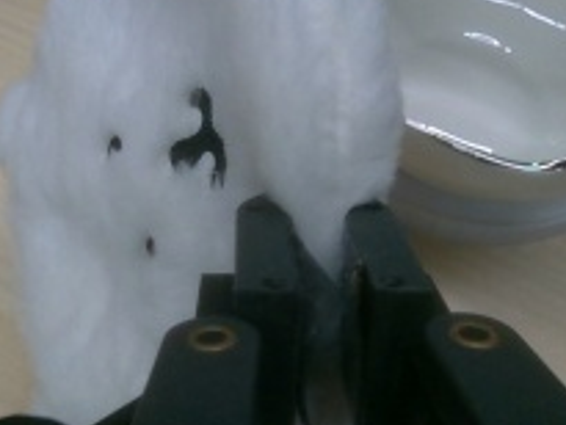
How far off is the spot at (x=448, y=393) from whoever took this picture? Give it in centimeters. Round it. Just the number.
7
How far off is the spot at (x=225, y=340) from whoever took this picture? Give it in centimeters. Round it. Just the number.
7
How far off is the spot at (x=260, y=238) from whoever took this picture? Give it in centimeters. Round it. Just the number.
9
How far off is the spot at (x=200, y=4) from whoever took this picture? Give it in centimeters. Round it. Just the number.
12
How far off is the spot at (x=473, y=293) from whoever took this picture? Give it in centimeters. Round it. Just the number.
24
How far off is the spot at (x=269, y=53) from whoever took this picture? Give it in centimeters. Round it. Just the number.
10
